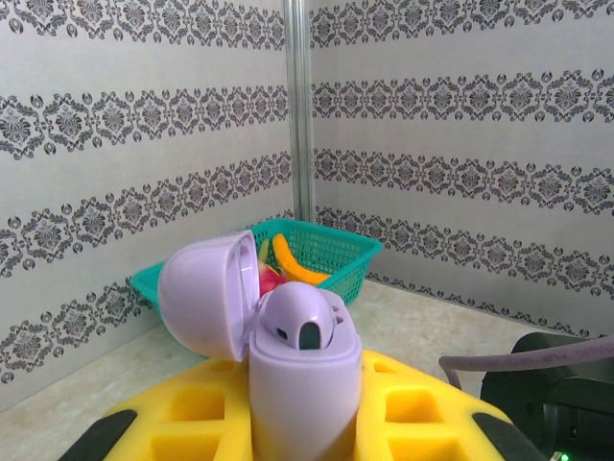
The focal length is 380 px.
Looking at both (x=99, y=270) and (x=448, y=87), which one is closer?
(x=99, y=270)

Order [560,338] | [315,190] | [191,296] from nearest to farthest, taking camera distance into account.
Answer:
[191,296]
[560,338]
[315,190]

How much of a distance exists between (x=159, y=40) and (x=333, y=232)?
42.6cm

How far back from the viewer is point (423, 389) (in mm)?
69

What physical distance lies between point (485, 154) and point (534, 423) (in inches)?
21.04

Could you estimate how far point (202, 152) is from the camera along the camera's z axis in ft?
2.138

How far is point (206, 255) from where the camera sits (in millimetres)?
66

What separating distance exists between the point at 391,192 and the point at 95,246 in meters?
0.533

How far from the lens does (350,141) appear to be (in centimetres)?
77.5

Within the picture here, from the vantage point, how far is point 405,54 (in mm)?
656

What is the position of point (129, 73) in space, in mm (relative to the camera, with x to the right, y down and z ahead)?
(-241, -225, 527)

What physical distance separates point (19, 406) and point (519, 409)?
56.9 centimetres

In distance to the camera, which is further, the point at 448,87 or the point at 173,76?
the point at 448,87

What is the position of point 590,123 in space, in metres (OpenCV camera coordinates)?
(0.413, -0.157, 0.532)

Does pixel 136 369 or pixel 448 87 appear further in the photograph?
pixel 448 87

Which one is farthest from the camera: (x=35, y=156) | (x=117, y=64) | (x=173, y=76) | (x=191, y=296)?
(x=173, y=76)

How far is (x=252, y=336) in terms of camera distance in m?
0.068

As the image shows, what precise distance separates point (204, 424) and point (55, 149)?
523 millimetres

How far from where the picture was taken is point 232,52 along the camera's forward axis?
66.3 cm

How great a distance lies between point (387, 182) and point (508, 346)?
1.189 feet

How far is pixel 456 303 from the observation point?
0.741 meters

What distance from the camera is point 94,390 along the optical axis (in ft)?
1.646

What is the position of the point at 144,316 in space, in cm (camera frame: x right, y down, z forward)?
(-25.6, 13.5, 61.5)
